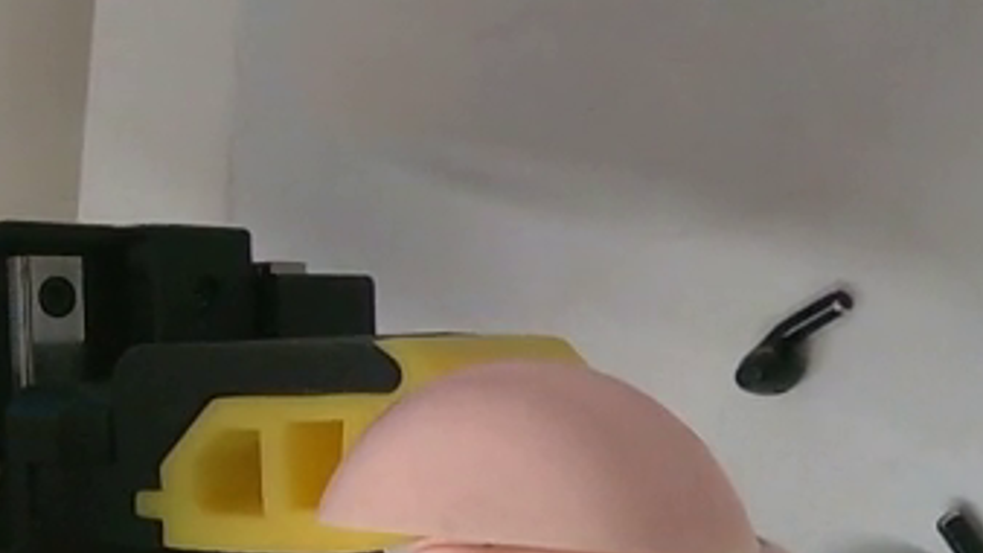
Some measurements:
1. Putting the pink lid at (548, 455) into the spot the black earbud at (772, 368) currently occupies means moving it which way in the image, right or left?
right
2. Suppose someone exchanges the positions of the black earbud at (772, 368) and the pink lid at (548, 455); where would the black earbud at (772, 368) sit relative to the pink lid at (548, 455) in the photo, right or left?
left
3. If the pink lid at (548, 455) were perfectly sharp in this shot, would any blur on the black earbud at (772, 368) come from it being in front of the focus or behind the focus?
behind the focus
